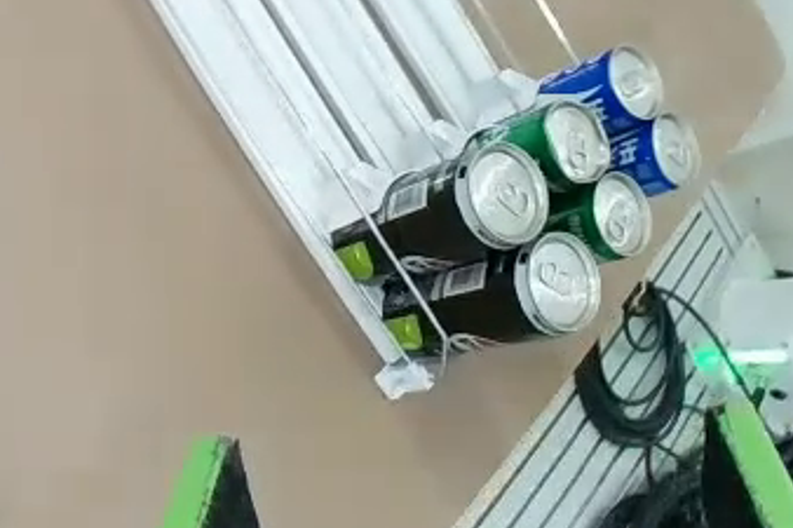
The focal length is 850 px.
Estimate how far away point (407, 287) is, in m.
0.502
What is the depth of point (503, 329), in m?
0.448
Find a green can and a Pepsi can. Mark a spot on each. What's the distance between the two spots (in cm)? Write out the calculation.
Green can: pixel (608, 214), depth: about 48.9 cm
Pepsi can: pixel (620, 85), depth: about 52.8 cm
Difference across the image: about 8.0 cm
Depth difference = 52.8 - 48.9 = 3.9 cm
Distance = sqrt(difference across the image^2 + depth difference^2) = sqrt(8.0^2 + 3.9^2) = 8.9 cm
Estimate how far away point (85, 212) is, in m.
0.424
